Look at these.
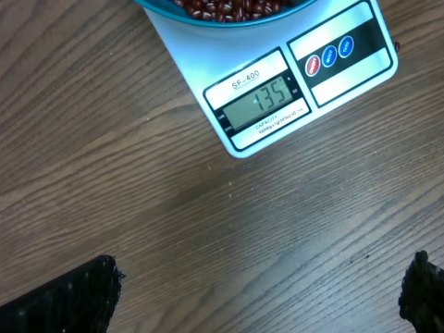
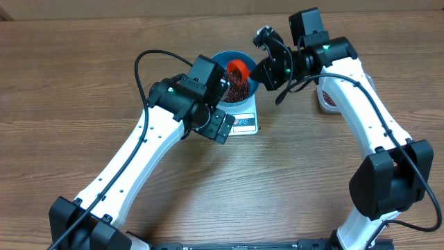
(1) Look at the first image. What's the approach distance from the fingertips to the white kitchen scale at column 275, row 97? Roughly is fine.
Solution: around 6 inches
